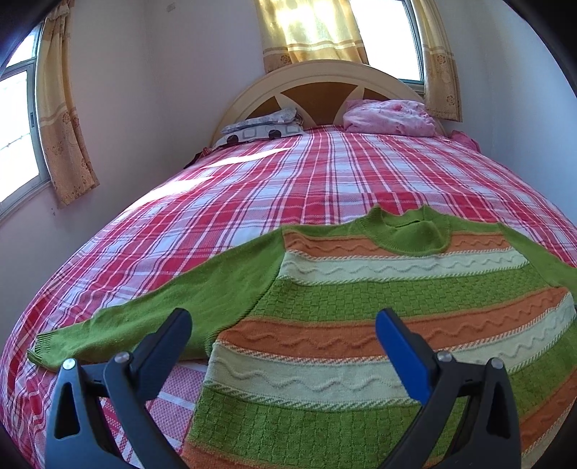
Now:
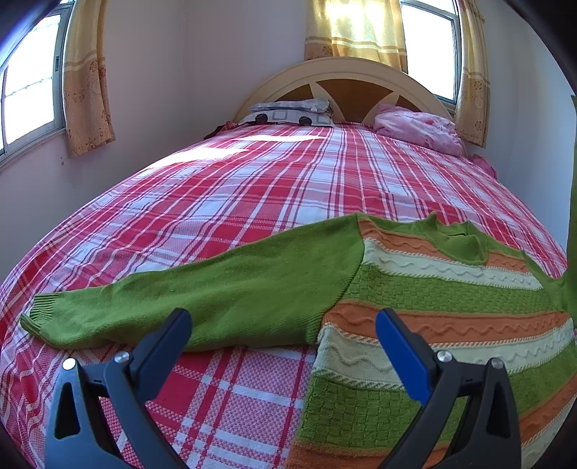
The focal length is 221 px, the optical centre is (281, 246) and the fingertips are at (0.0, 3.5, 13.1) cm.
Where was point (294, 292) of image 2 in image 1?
[206, 314]
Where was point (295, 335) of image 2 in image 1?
[198, 350]
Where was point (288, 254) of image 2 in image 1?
[213, 278]
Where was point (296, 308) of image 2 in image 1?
[200, 328]
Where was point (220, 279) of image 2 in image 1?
[159, 307]
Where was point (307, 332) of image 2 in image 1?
[206, 348]
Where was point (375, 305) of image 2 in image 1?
[280, 320]
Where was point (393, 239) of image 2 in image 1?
[324, 245]
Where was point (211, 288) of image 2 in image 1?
[150, 315]
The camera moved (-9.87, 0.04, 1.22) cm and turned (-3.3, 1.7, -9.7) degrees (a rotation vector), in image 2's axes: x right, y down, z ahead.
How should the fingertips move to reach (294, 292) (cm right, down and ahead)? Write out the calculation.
Match in image 1: (206, 314)
Lens distortion: small
With the camera's turn undone = (206, 314) rotated by (3.3, -1.7, 9.7) degrees = (190, 287)
Disparity in x = 190 - 294 = -104 px
Pixels from centre = 190 - 281 = -91 px
Depth = (focal length * move right - pixels from centre * move ahead) / disparity = (221 * (-9.87) - (-91) * 1.22) / (-104) = (-2181.27 - (-111.02)) / (-104) = -2070.25 / (-104) = 19.9 cm
Right of the camera ~ 1.1 cm
Down from the camera ~ 4.3 cm
Offset = (right, down, depth) - fingertips = (1.1, 4.3, 19.9) - (0.0, 3.5, 13.1) = (1.1, 0.8, 6.8) cm
If I closed now, would that point be between the fingertips? no
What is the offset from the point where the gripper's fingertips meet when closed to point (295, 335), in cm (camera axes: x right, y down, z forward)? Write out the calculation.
Match in image 1: (198, 350)
Lens distortion: too large to triangulate
Depth ~ 15.6 cm
Right of the camera ~ 1.0 cm
Down from the camera ~ 6.7 cm
Offset = (right, down, depth) - fingertips = (1.0, 6.7, 15.6) - (0.0, 3.5, 13.1) = (1.0, 3.2, 2.5) cm
If I closed now, would that point be between the fingertips? no
